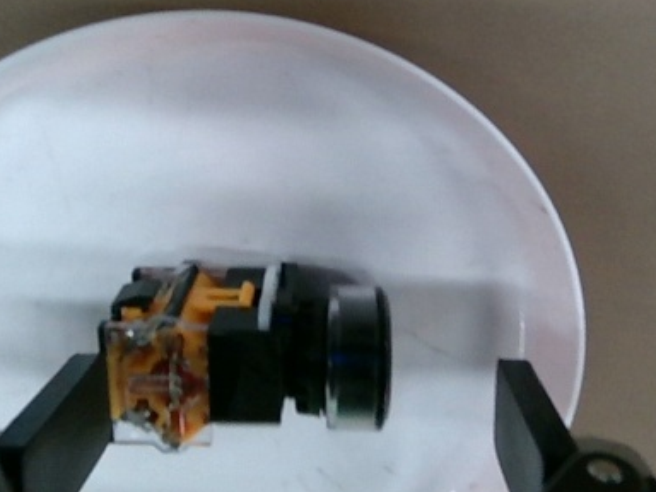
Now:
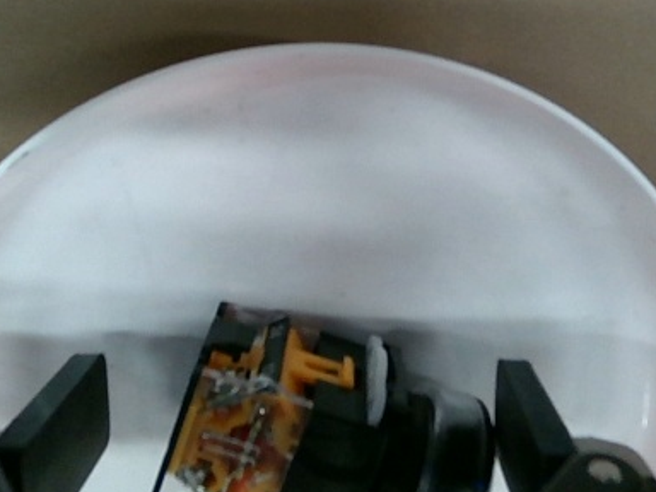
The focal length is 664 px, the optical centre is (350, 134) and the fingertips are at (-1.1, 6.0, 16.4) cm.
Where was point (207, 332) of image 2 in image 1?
[119, 290]
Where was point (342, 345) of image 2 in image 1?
[245, 274]
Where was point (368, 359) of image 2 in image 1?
[264, 278]
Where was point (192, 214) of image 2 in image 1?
[108, 166]
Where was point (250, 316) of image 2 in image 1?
[161, 272]
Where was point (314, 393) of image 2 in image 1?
[211, 317]
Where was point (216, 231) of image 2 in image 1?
[130, 183]
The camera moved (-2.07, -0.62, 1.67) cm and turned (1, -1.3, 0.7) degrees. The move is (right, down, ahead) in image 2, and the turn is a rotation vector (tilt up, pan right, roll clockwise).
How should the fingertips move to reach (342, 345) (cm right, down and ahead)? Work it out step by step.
In image 1: (245, 274)
Lens distortion: small
With the camera's turn undone = (245, 274) rotated by (-1, 1.3, -0.7) degrees = (262, 287)
Parallax in x = 262 - 342 = -80 px
Pixels from centre = 262 - 350 = -88 px
Depth = (focal length * move right - pixels from centre * move ahead) / parallax = (664 * (-2.07) - (-88) * 1.67) / (-80) = (-1374.48 - (-146.96)) / (-80) = -1227.52 / (-80) = 15.3 cm
Right of the camera = (x - centre x) * depth / focal length = (342 - 350) * 15.3 / 664 = -0.2 cm
Down from the camera = (y - centre y) * depth / focal length = (345 - 134) * 15.3 / 664 = 4.9 cm
Offset = (right, down, depth) - fingertips = (-0.2, 4.9, 15.3) - (-1.1, 6.0, 16.4) = (0.9, -1.1, -1.1) cm
Between the fingers? maybe
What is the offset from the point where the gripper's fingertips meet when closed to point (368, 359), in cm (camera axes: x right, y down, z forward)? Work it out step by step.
In image 1: (264, 278)
Lens distortion: small
With the camera's turn undone = (264, 278) rotated by (-1, 1.3, -0.7) degrees = (281, 291)
Parallax in x = 281 - 368 = -87 px
Pixels from centre = 281 - 350 = -69 px
Depth = (focal length * move right - pixels from centre * move ahead) / parallax = (664 * (-2.07) - (-69) * 1.67) / (-87) = (-1374.48 - (-115.23)) / (-87) = -1259.25 / (-87) = 14.5 cm
Right of the camera = (x - centre x) * depth / focal length = (368 - 350) * 14.5 / 664 = 0.4 cm
Down from the camera = (y - centre y) * depth / focal length = (359 - 134) * 14.5 / 664 = 4.9 cm
Offset = (right, down, depth) - fingertips = (0.4, 4.9, 14.5) - (-1.1, 6.0, 16.4) = (1.5, -1.1, -1.9) cm
Between the fingers? maybe
